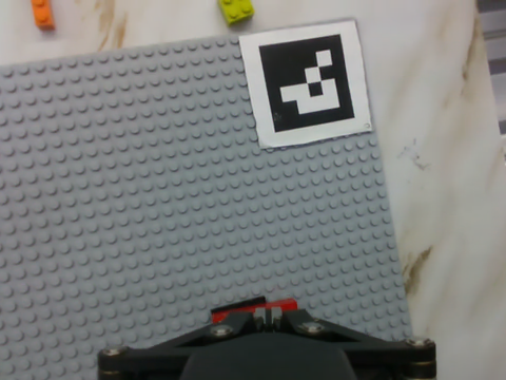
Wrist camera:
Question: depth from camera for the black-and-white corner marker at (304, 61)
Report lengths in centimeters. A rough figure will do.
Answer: 28 centimeters

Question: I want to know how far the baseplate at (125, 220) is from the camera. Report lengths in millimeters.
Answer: 261 millimeters

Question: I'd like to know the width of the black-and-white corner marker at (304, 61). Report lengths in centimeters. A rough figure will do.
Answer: 7 centimeters

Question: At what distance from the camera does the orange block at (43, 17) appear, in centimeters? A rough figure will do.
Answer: 24 centimeters

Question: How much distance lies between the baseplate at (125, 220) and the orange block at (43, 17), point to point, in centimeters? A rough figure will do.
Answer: 11 centimeters

